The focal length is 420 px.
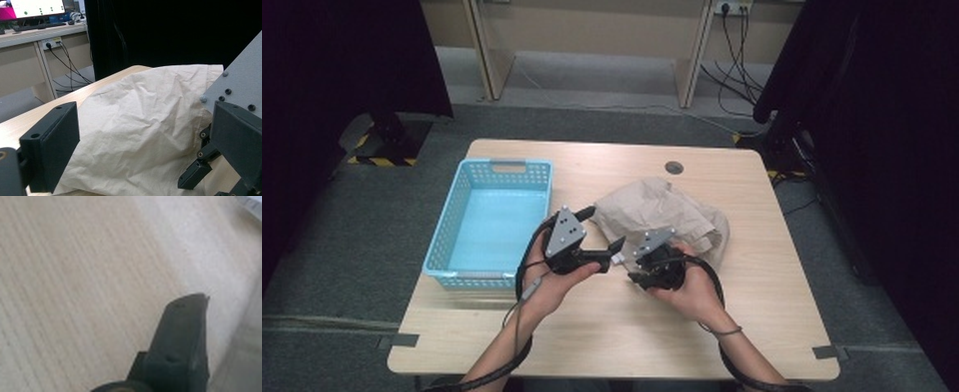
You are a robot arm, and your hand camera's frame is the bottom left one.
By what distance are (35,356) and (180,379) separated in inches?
2.42

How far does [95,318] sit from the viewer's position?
12.3 centimetres

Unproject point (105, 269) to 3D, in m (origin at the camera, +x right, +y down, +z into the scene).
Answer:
(-0.007, -0.007, 0.128)

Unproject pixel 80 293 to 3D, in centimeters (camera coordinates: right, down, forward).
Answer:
(-1.4, 0.0, 12.6)

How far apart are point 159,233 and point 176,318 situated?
0.050 metres

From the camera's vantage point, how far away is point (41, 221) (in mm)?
135

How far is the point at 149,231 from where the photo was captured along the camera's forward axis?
0.130m

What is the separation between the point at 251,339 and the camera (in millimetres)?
115

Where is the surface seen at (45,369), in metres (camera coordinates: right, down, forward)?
(-0.022, 0.021, 0.120)

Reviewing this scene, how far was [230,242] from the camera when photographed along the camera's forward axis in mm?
126

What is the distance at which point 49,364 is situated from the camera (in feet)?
0.394

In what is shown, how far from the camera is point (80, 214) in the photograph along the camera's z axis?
135 mm

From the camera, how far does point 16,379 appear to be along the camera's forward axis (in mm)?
120

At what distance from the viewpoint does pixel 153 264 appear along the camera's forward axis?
0.415 ft

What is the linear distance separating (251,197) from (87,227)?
5.0 cm
